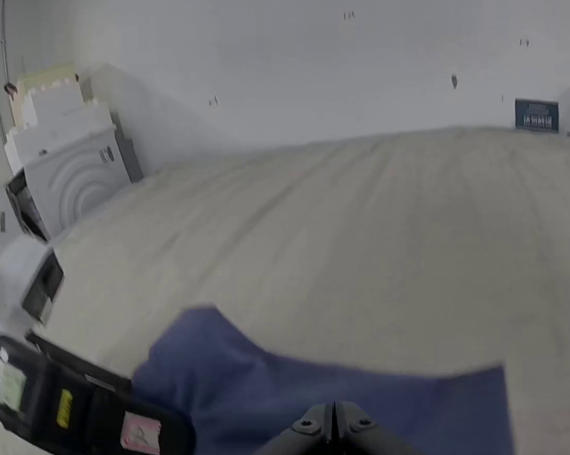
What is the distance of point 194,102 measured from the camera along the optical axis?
4.235ft

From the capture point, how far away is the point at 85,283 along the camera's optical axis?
1.415ft

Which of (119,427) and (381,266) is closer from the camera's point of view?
(119,427)

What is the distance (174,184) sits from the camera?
936 millimetres

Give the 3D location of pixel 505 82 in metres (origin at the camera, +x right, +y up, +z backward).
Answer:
(0.716, 0.546, -0.763)

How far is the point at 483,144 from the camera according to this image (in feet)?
1.96

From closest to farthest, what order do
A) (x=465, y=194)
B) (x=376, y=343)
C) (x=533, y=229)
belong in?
(x=376, y=343) < (x=533, y=229) < (x=465, y=194)

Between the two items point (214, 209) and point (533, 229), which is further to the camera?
point (214, 209)

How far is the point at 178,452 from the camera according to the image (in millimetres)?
126

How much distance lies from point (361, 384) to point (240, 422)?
8.1 centimetres

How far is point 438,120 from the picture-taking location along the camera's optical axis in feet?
3.05

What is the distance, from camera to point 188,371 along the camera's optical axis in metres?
0.20

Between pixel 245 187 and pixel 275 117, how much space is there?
2.176 ft

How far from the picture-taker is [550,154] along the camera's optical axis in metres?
0.45

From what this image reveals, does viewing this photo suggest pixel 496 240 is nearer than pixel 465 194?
Yes

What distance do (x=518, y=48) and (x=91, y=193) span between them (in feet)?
6.06

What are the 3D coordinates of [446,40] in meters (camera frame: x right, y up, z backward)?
(0.504, 0.673, -0.796)

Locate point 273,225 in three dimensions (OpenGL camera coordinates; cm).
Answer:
(-1.5, 0.2, -40.7)

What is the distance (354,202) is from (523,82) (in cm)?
91.2

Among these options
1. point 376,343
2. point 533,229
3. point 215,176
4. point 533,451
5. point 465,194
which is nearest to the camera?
point 533,451

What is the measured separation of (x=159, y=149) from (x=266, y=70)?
2.393 feet

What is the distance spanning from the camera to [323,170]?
61.0 cm

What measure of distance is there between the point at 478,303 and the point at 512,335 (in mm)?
42
